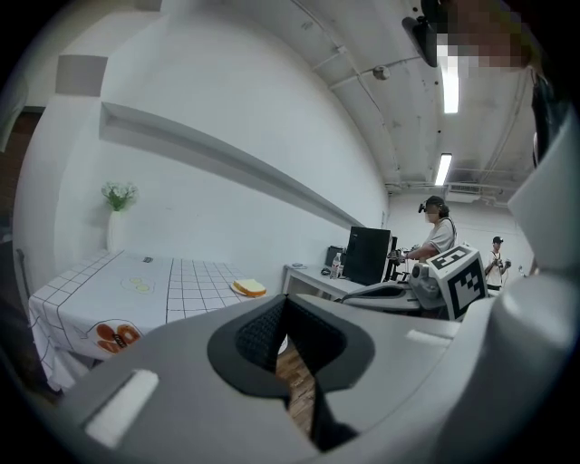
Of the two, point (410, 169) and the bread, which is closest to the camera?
The bread is in front.

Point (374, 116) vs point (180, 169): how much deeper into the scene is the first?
Point (374, 116) sits 96.2 cm further back.

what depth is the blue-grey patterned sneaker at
The camera can't see the blue-grey patterned sneaker from here.

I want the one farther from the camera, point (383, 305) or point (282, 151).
Farther: point (282, 151)

